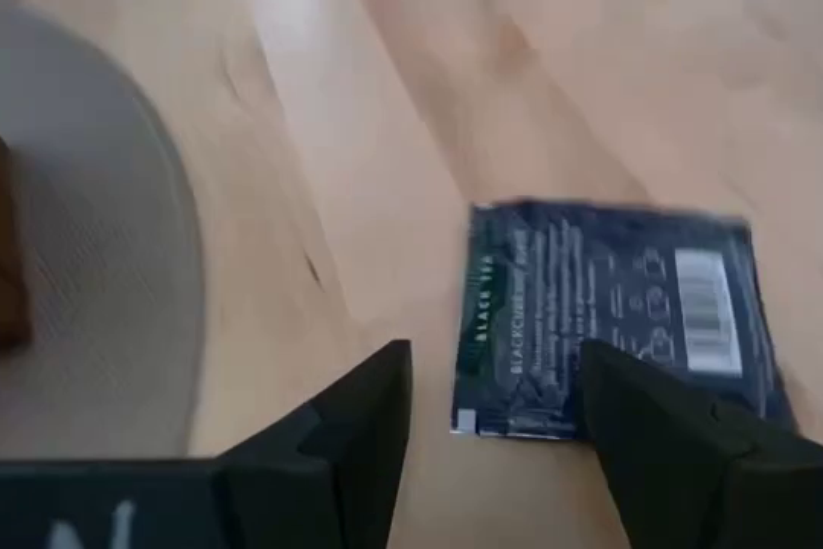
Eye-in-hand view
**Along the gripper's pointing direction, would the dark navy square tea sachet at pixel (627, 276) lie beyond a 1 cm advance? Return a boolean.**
True

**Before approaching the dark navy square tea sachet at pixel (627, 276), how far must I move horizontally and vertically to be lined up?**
Right by 3.3 cm; up by 1.4 cm

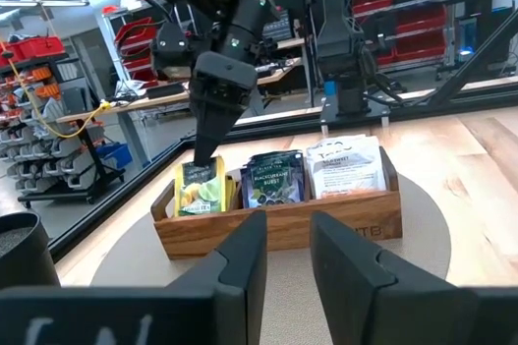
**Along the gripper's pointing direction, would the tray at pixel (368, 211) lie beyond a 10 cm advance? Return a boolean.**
True

